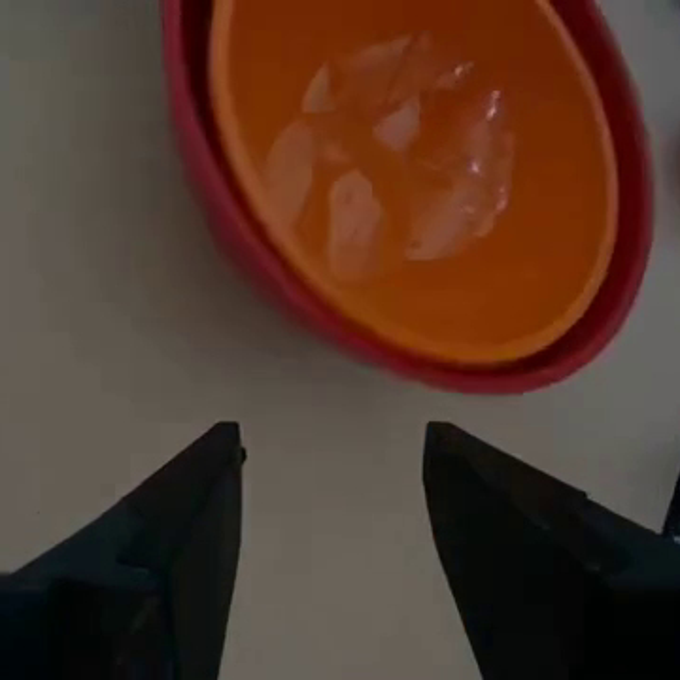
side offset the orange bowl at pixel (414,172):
0.055 m right
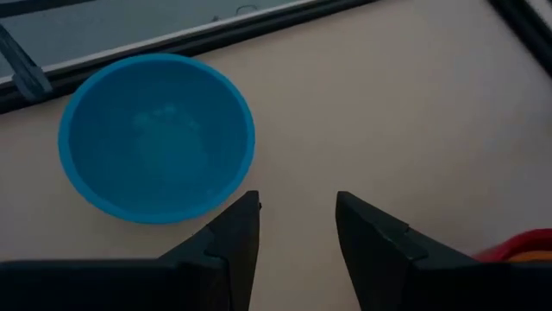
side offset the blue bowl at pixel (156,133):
0.140 m left
